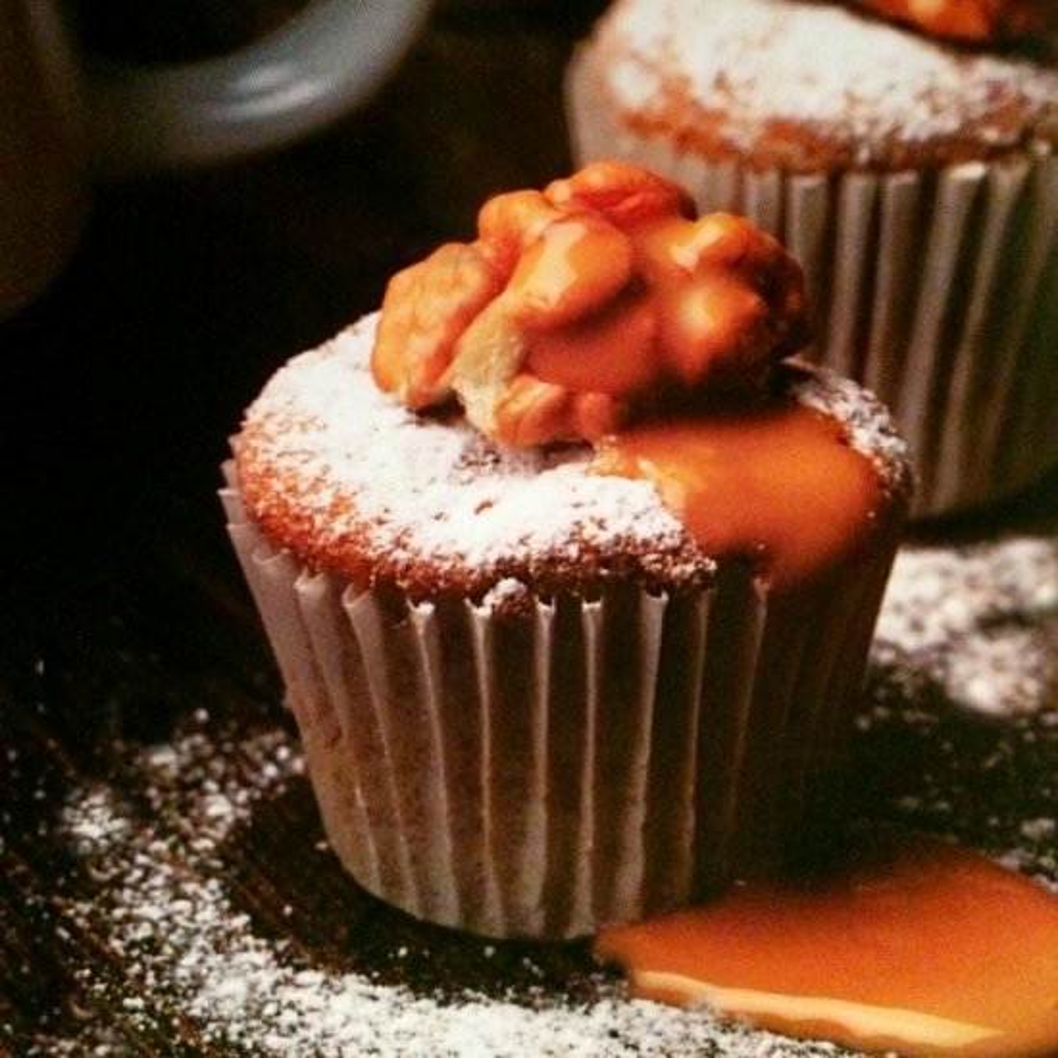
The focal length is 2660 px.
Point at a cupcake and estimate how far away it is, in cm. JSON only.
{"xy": [570, 562], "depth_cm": 25.7}
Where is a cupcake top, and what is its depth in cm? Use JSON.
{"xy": [581, 435], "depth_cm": 26.4}
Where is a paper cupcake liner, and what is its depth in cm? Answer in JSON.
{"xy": [562, 739], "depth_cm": 26.9}
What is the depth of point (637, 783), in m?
0.274
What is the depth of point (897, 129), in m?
0.326
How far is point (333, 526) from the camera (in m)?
0.264
